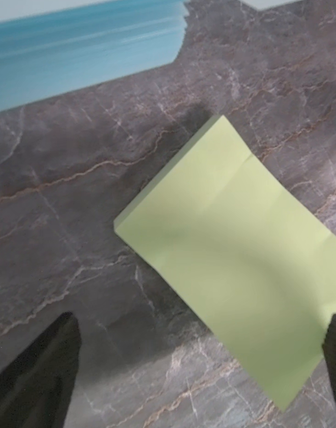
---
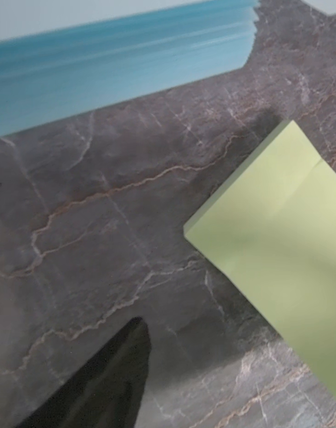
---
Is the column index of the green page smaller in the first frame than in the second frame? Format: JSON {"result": "yes"}
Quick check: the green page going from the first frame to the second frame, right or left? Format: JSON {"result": "right"}
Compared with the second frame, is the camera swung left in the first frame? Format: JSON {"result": "no"}
